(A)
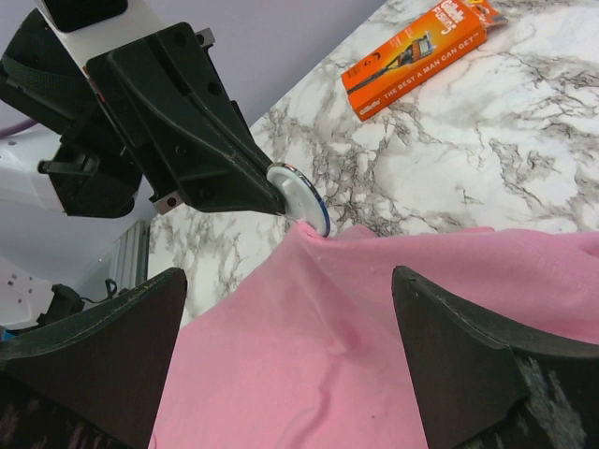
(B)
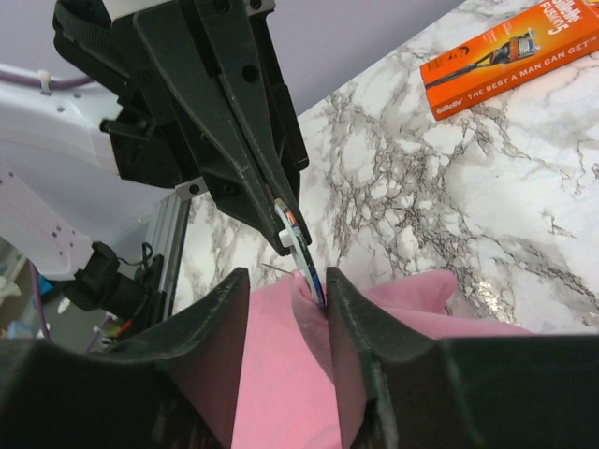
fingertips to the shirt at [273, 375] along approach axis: 46 mm.
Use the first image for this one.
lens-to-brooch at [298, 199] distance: 170 mm.
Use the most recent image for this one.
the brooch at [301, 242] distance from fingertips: 23 mm.
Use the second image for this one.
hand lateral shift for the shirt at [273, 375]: Left 24 mm.
